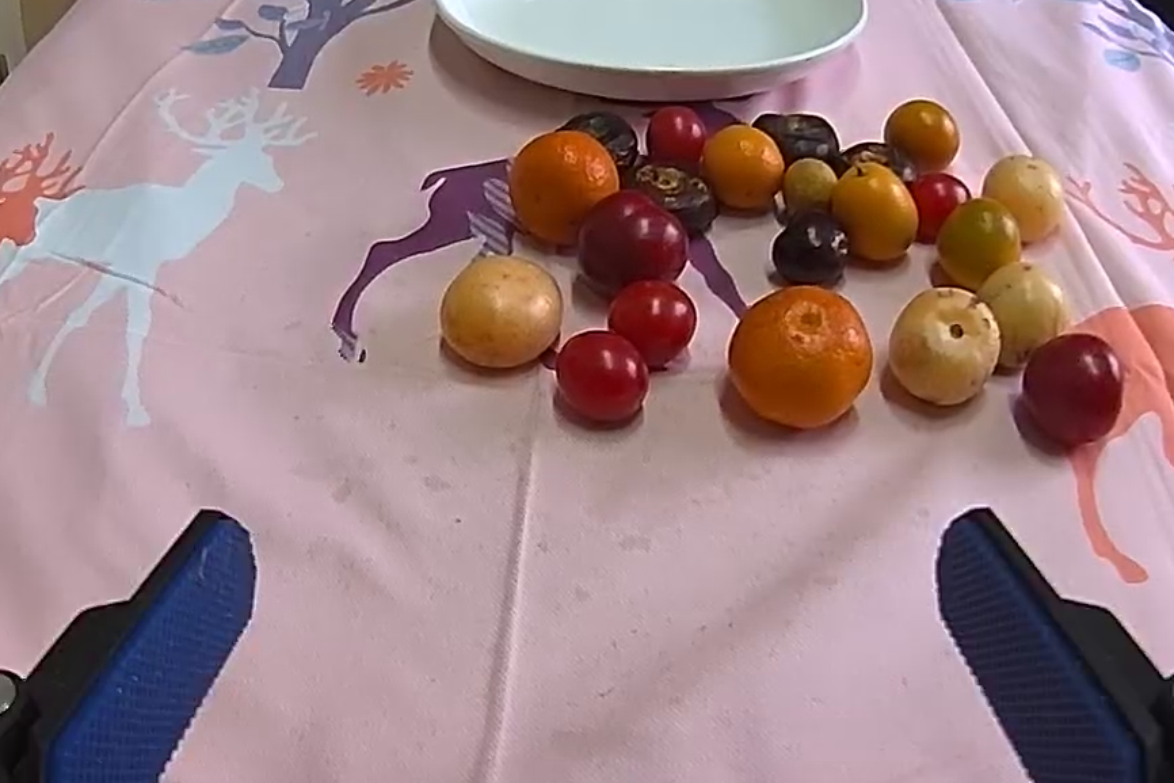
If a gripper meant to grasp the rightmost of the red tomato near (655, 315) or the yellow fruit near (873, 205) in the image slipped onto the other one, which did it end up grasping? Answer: the red tomato
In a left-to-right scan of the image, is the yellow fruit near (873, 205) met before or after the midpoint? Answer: after
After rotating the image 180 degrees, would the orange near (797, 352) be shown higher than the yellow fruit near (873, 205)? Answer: yes
